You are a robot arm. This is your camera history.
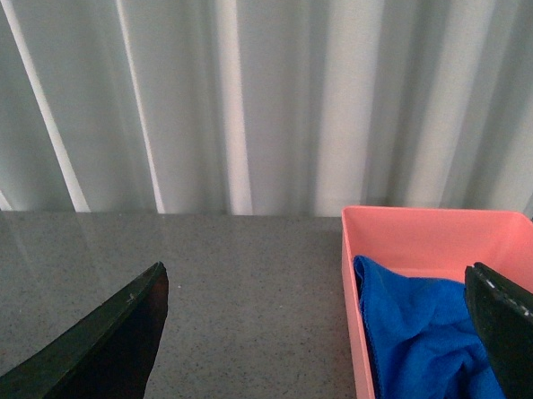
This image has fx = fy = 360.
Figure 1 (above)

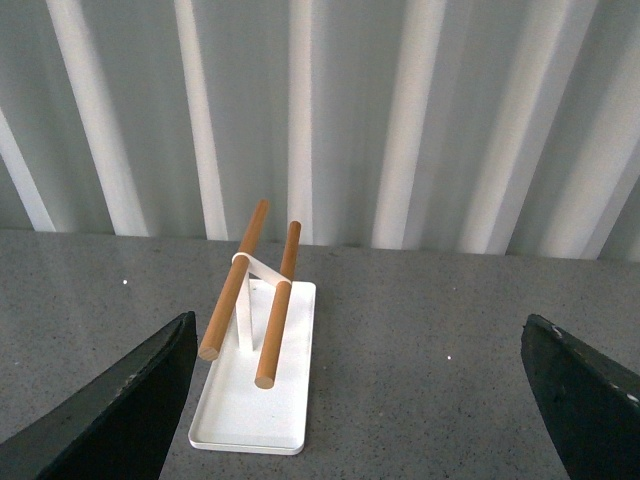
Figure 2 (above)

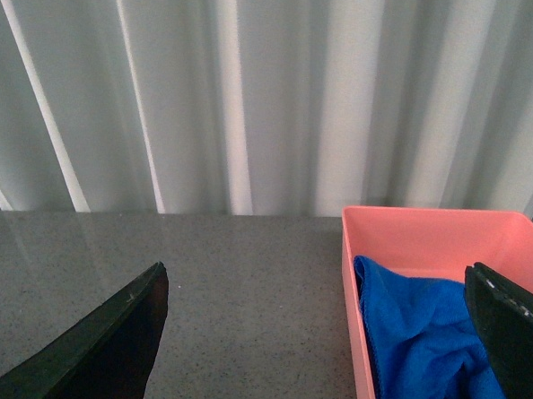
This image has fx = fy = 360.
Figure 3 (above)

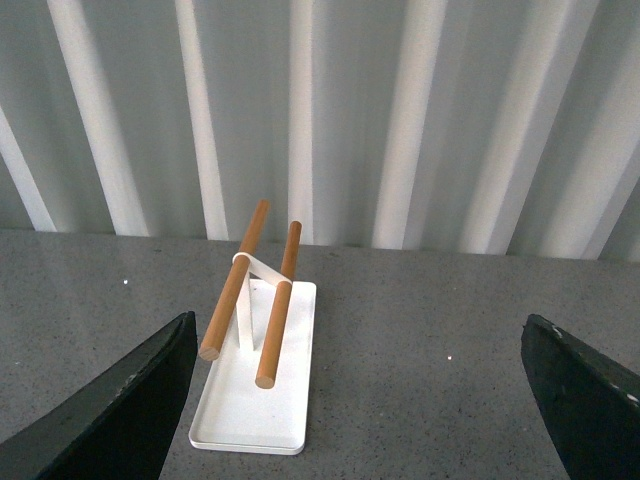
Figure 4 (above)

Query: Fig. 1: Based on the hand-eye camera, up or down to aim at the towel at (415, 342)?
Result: The gripper should go down.
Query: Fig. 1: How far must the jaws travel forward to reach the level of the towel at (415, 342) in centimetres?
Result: Looks like 15.7cm.
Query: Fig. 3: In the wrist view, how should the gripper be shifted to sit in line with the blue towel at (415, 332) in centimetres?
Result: Go 12.5cm to the right and 22.5cm down.
